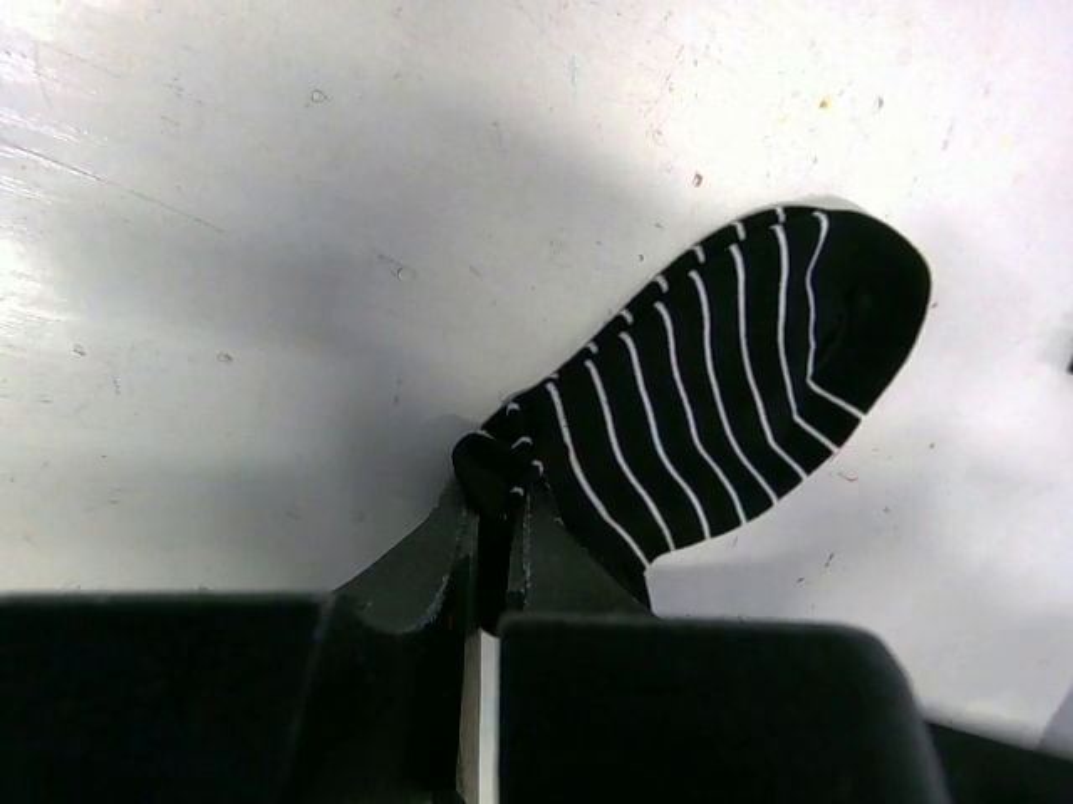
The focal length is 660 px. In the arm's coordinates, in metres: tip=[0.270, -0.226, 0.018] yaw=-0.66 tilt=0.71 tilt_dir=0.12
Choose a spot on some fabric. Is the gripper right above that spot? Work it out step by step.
Fabric: at (740, 369)
Going straight down, the gripper lands at: (486, 465)
Offset right in the picture ≈ 0.074 m
Offset up in the picture ≈ 0.013 m
Picture right, in the arm's axes = (cos(yaw), sin(yaw)) = (cos(-0.66), sin(-0.66)) = (0.790, -0.613)
Picture up, in the arm's axes = (-sin(yaw), cos(yaw)) = (0.613, 0.790)
Move = offset right × picture right + offset up × picture up = 0.074 × (0.790, -0.613) + 0.013 × (0.613, 0.790) = (0.066, -0.035) m
New position = tip + move = (0.270, -0.226) + (0.066, -0.035) = (0.336, -0.261) m
Length of the move = √(0.066² + (-0.035)²) = 0.075 m
Lined up (within 0.02 m)? 0.075 ≥ 0.02, so no
